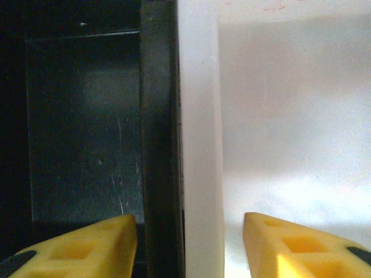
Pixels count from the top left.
Looking through the camera, the black tray at pixel [82, 128] is about 6 in away.
Taking depth into account, the black tray at pixel [82, 128] and the white tray at pixel [290, 115] are 5 in apart.
By my estimate, the white tray at pixel [290, 115] is 5 in from the camera.
The depth of the spot at pixel [316, 143] is 5 in.
The depth of the spot at pixel [96, 162] is 6 in.
